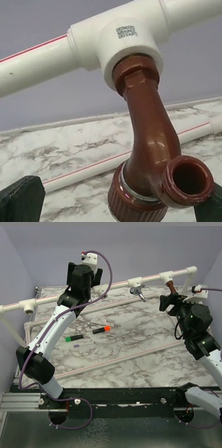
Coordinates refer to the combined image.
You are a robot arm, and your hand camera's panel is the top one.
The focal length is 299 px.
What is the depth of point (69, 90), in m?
0.687
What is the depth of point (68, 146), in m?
0.702
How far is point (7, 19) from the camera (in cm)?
55.4
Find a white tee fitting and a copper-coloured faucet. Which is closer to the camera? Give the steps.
White tee fitting: at (123, 34), depth ≈ 17.3 cm
Copper-coloured faucet: at (149, 142), depth ≈ 13.8 cm
Compare the depths: 13.8 < 17.3
Closer to the camera: copper-coloured faucet
